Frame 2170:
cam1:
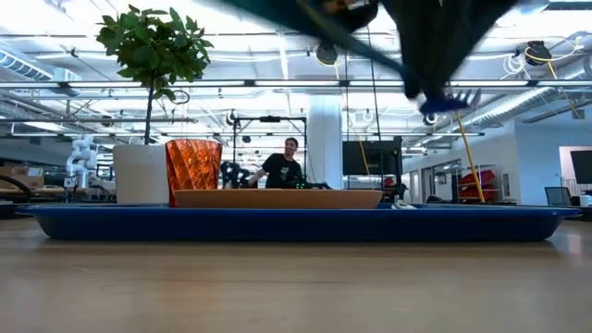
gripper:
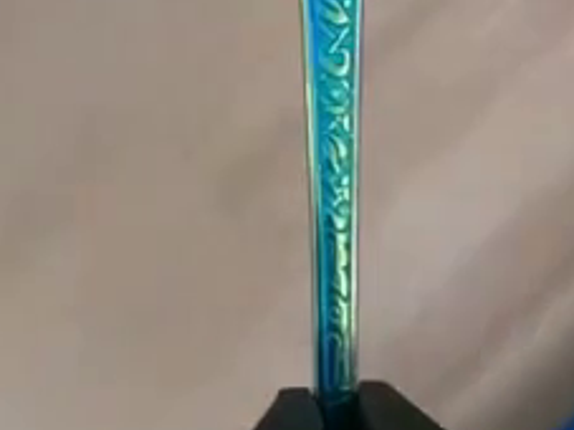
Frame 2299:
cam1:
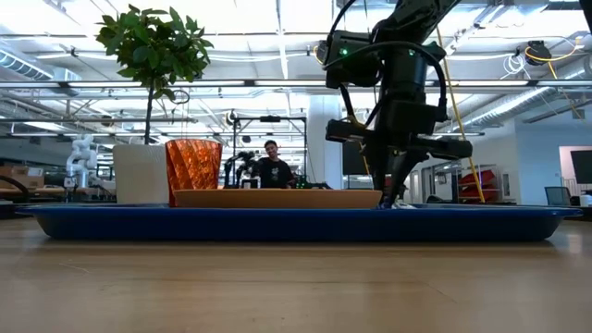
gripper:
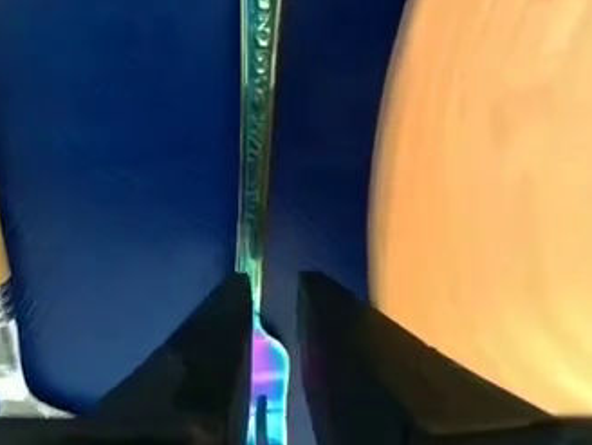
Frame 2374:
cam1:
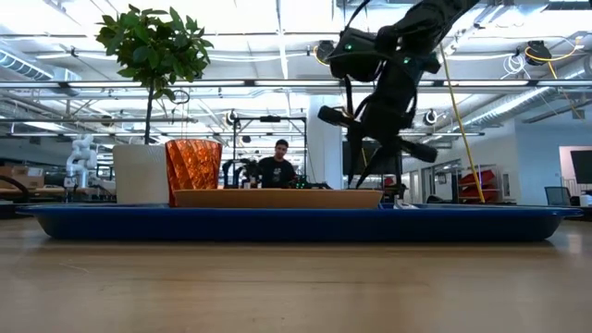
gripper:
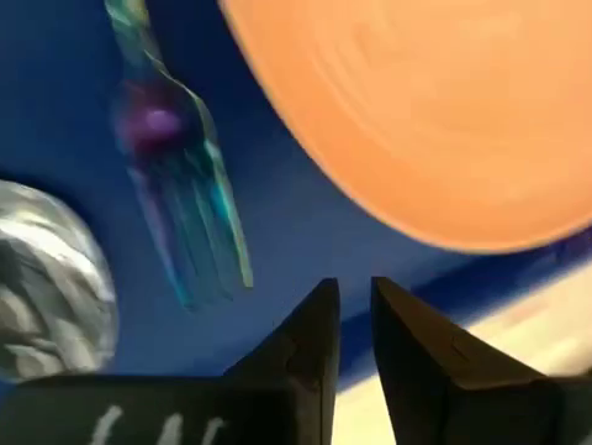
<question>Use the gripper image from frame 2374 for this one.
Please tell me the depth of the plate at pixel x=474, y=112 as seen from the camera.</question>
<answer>14.8 cm.</answer>
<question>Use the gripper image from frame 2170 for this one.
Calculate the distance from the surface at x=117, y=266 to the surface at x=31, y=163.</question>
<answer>3.0 cm.</answer>
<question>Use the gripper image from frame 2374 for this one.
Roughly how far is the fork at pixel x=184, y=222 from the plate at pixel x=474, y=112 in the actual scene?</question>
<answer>11.4 cm.</answer>
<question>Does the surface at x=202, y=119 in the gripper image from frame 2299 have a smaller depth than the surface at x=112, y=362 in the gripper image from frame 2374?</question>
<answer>Yes.</answer>
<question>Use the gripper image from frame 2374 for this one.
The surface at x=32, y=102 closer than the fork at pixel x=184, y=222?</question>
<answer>Yes.</answer>
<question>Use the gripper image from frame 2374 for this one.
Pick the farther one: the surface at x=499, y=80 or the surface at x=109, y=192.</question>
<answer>The surface at x=499, y=80.</answer>
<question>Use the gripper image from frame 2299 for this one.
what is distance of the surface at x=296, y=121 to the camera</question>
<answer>11.1 cm.</answer>
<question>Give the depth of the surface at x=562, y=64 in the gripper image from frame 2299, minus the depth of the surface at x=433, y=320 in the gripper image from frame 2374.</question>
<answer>4.2 cm.</answer>
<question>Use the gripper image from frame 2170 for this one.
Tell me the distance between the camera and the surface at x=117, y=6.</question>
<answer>18.7 cm.</answer>
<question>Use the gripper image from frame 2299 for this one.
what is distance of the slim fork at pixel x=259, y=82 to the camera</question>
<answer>10.6 cm.</answer>
